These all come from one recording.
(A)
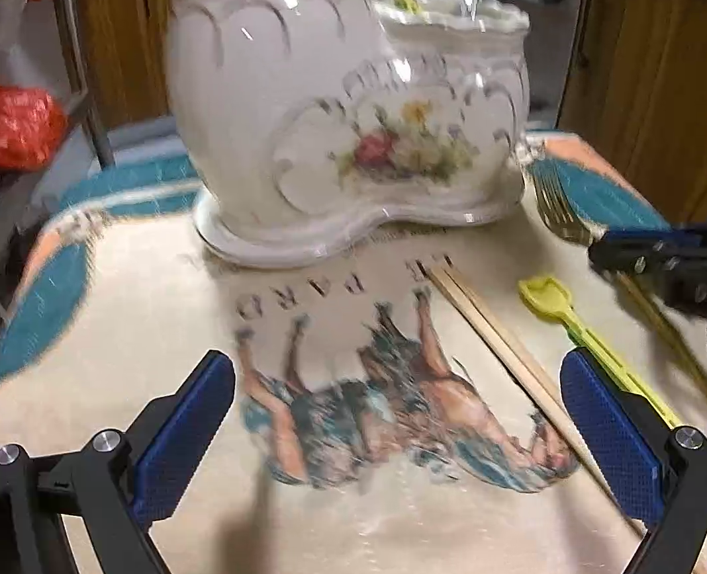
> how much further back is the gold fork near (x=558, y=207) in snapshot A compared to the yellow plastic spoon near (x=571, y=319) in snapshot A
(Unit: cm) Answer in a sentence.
From the camera, the gold fork near (x=558, y=207) in snapshot A is more distant than the yellow plastic spoon near (x=571, y=319) in snapshot A by 6.7 centimetres.
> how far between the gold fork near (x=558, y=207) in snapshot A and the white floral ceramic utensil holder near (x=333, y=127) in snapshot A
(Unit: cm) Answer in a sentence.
The estimated distance from the white floral ceramic utensil holder near (x=333, y=127) in snapshot A to the gold fork near (x=558, y=207) in snapshot A is 16.8 centimetres.
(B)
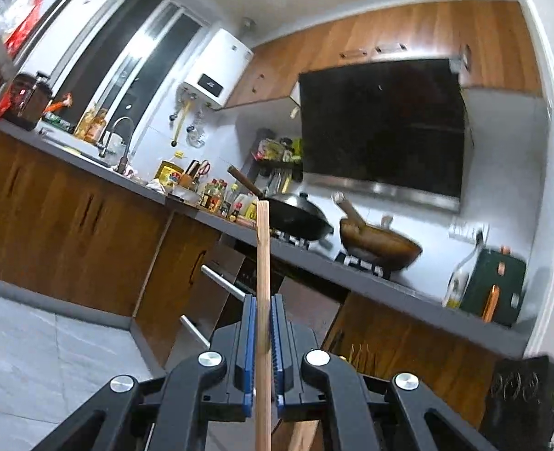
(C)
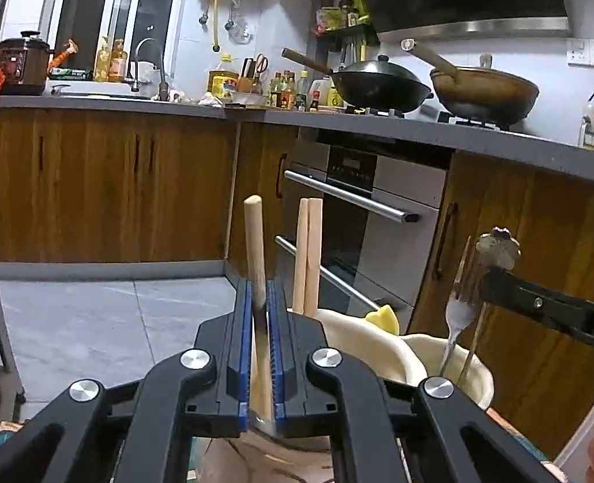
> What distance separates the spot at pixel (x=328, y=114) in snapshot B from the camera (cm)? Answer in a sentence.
The z-distance from the camera to the spot at pixel (x=328, y=114) in snapshot B is 134.7 centimetres.
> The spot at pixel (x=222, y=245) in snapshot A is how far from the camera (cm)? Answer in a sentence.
Along the camera's viewing axis, the spot at pixel (x=222, y=245) in snapshot A is 18.8 centimetres out.
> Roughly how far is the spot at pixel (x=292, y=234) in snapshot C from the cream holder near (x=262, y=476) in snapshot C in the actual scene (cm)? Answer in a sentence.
From the spot at pixel (x=292, y=234) in snapshot C to the cream holder near (x=262, y=476) in snapshot C it is 103.1 centimetres.
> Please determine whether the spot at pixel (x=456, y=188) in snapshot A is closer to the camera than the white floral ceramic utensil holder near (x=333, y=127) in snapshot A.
No
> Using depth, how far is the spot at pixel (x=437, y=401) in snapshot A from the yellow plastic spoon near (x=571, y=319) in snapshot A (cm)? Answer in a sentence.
In the real scene, the spot at pixel (x=437, y=401) in snapshot A and the yellow plastic spoon near (x=571, y=319) in snapshot A are separated by 7.5 centimetres, point to point.
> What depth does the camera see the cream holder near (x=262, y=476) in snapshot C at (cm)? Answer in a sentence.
Along the camera's viewing axis, the cream holder near (x=262, y=476) in snapshot C is 10.4 centimetres out.
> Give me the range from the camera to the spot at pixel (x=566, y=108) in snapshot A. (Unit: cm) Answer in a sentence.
The camera is separated from the spot at pixel (x=566, y=108) in snapshot A by 57.4 centimetres.
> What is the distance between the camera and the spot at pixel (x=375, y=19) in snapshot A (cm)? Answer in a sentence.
The camera sees the spot at pixel (x=375, y=19) in snapshot A at a depth of 13.7 centimetres.
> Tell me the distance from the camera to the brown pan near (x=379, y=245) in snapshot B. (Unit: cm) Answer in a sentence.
Looking through the camera, the brown pan near (x=379, y=245) in snapshot B is about 84.3 centimetres away.
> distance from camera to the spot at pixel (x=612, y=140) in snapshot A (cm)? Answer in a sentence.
Along the camera's viewing axis, the spot at pixel (x=612, y=140) in snapshot A is 50.0 centimetres out.
